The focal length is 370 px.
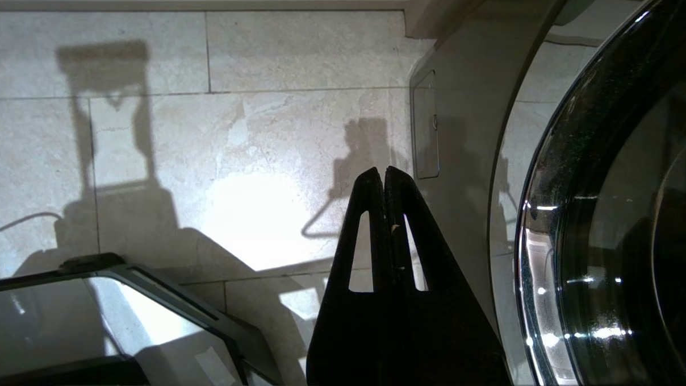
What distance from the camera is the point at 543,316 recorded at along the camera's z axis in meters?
0.33

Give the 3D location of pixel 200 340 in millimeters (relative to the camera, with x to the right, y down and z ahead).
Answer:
(-161, 167, 422)

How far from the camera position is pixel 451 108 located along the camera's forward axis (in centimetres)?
48.7

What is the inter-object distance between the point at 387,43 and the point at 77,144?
56.7 cm

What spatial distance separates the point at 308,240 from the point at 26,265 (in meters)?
0.47

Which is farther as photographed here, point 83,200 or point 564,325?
point 83,200

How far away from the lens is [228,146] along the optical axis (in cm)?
65.4

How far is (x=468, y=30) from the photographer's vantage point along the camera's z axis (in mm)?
434

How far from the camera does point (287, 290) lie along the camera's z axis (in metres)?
0.67

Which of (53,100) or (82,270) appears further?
(53,100)

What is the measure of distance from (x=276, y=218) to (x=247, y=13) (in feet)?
1.20

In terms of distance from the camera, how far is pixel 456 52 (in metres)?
0.47

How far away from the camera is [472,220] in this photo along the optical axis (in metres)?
0.45

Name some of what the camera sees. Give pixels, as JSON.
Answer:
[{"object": "round glass appliance door", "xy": [612, 225]}]

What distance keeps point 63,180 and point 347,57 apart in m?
0.53

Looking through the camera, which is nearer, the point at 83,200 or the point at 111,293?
the point at 111,293

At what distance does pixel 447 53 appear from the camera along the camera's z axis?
491mm

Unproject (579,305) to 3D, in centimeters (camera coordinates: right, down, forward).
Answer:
(21.6, 10.3, 33.1)
